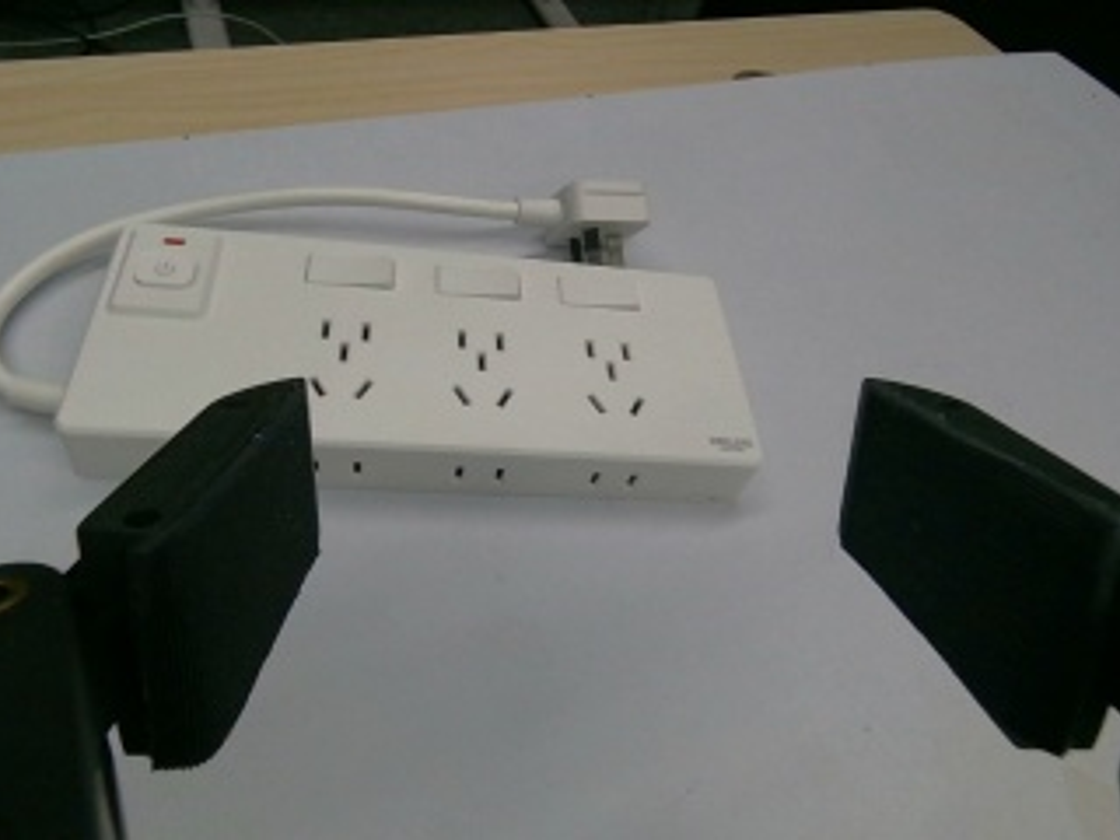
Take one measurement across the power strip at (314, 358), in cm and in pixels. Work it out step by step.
True span ≈ 20.8 cm
Edge pixels: (81, 347), (739, 379)
Span in the image = √((739 - 81)² + (379 - 347)²) = 659 px
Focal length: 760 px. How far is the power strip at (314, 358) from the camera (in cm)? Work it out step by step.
Distance from the camera = focal length × true span / span in the image = 760 × 20.8 / 659 = 24.0 cm
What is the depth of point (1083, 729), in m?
0.07
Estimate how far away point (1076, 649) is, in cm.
7.3
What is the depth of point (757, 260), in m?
0.34
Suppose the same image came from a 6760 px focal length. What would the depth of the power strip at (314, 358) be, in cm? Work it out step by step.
Distance from the camera = focal length × true span / span in the image = 6760 × 20.8 / 659 = 213.4 cm
